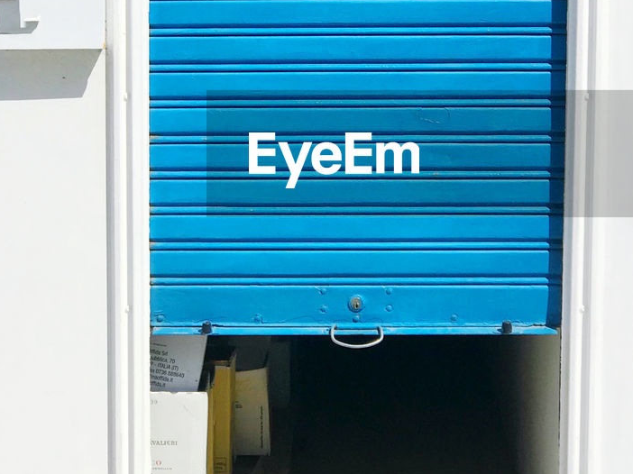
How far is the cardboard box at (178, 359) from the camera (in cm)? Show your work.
Endpoints: (178, 334), (178, 392)
Real size ≈ 24.9 cm
Size in the image = 392 - 334 = 58 px
Focal length ≈ 1070 px
Depth = focal length · real size / size in the image = 1070 · 24.9 / 58 = 459.4 cm
